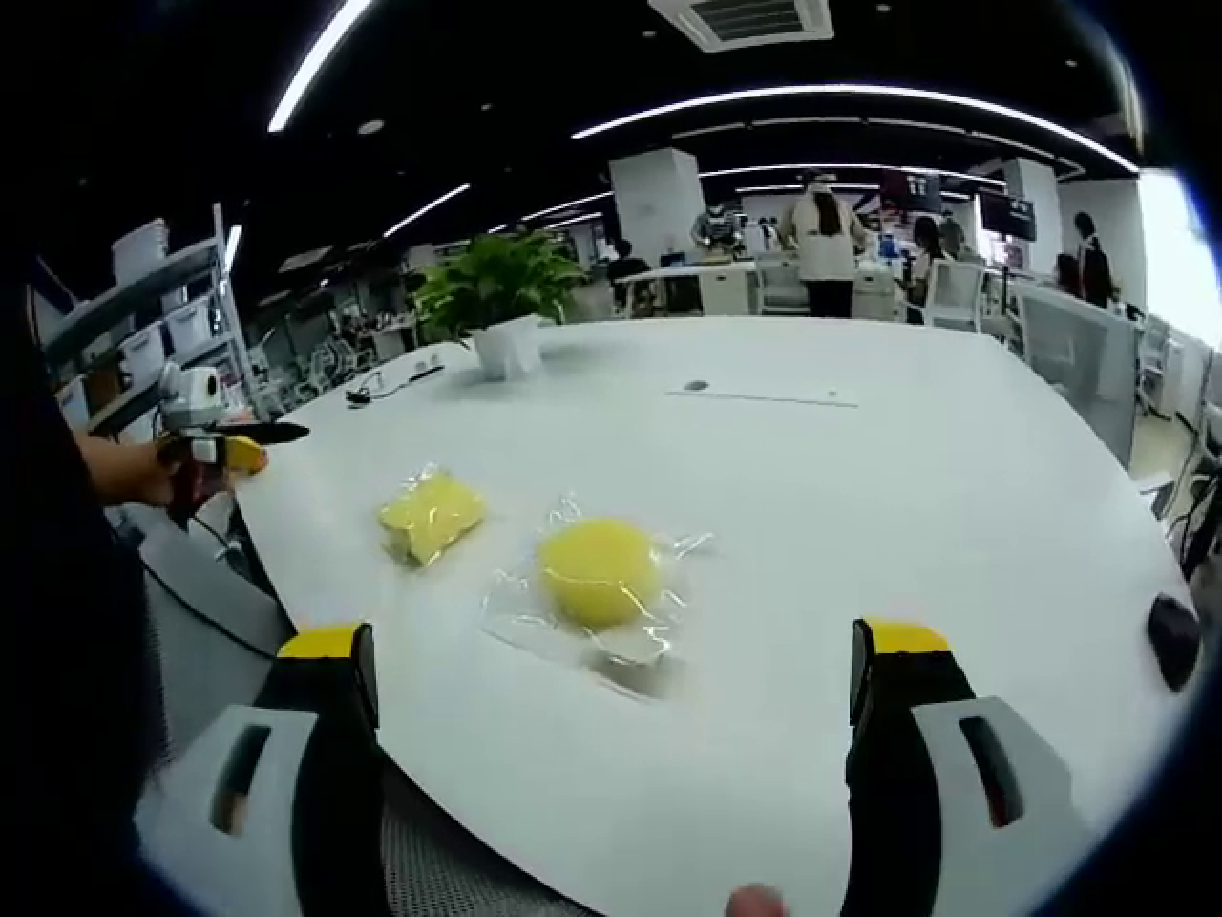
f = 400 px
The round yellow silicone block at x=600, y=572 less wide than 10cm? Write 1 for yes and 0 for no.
1
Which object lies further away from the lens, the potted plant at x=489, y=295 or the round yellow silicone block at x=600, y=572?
the potted plant
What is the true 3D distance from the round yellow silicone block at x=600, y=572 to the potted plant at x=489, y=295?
approx. 66.1cm
